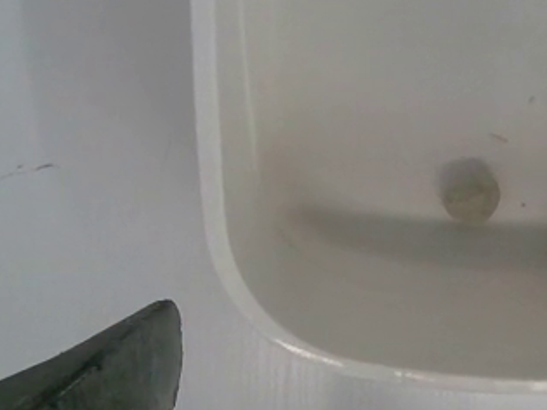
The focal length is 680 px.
The depth of the large white rectangular plastic tub at x=402, y=367 is 29.4 cm.
The depth of the surface at x=106, y=261 is 38.3 cm.
The depth of the surface at x=356, y=54 is 34.9 cm.
The depth of the surface at x=499, y=212 is 36.5 cm.
The depth of the surface at x=89, y=400 is 10.9 cm.
